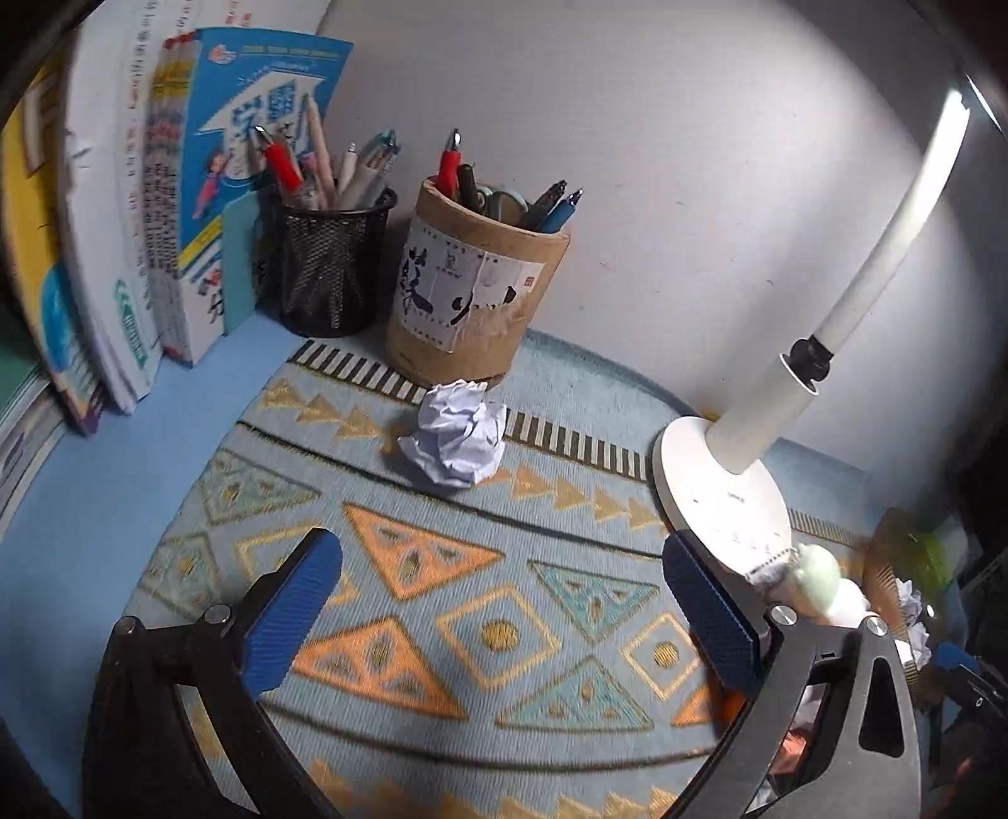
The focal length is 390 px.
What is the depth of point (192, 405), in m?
0.18
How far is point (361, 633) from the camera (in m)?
0.14
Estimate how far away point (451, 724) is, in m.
0.13
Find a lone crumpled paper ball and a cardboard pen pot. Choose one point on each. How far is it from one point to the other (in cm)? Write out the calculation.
Lone crumpled paper ball: pixel (457, 435), depth ≈ 19.1 cm
Cardboard pen pot: pixel (472, 290), depth ≈ 20.6 cm
Offset across the image ≈ 7.9 cm
Depth offset = 20.6 − 19.1 = 1.5 cm
Straight-line distance = √(offset across the image² + depth offset²) = √(7.9² + 1.5²) = 8.0 cm
